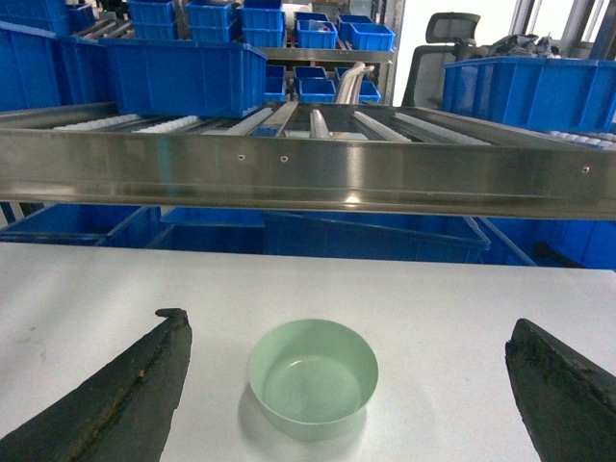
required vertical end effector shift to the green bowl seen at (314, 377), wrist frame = 10.0 in down
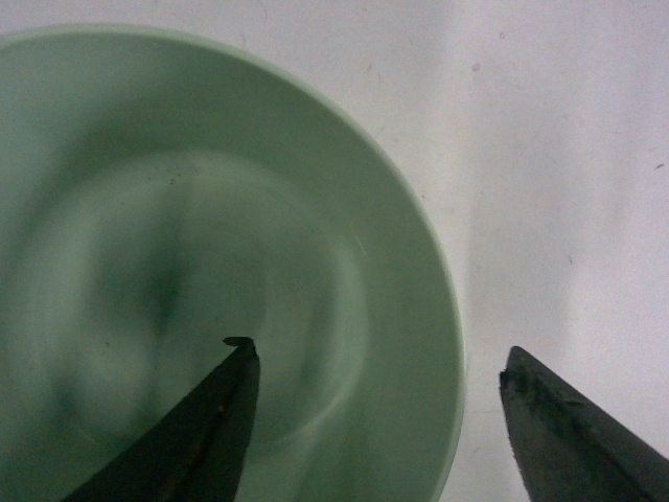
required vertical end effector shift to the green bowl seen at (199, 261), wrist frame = 0.4 in up
